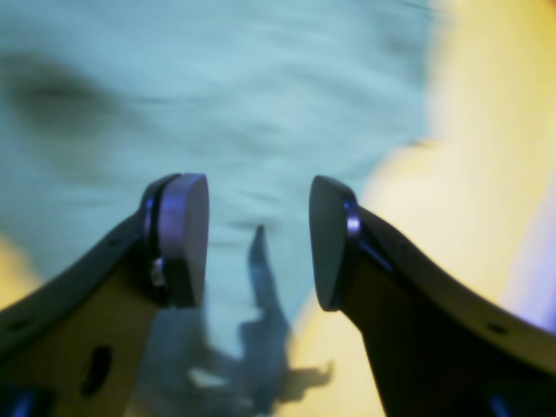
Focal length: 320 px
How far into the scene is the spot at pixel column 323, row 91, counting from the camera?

Approximately 8.5in.

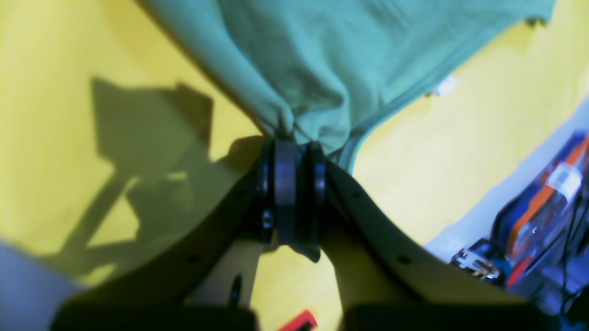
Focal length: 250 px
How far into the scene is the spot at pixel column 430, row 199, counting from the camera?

Approximately 9.3in.

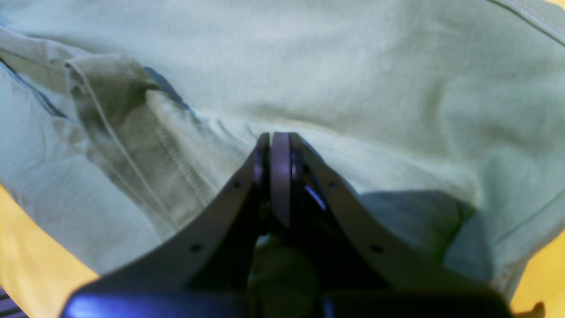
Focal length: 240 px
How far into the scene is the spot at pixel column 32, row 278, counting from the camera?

Approximately 6.0in.

